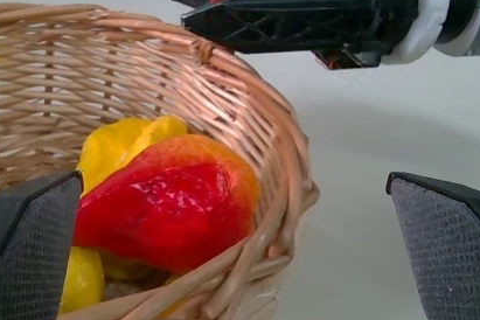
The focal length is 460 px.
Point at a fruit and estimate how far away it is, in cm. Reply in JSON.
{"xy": [179, 204], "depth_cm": 16.2}
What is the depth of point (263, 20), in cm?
20.1
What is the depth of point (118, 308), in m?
0.103
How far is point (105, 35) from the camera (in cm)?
23.5
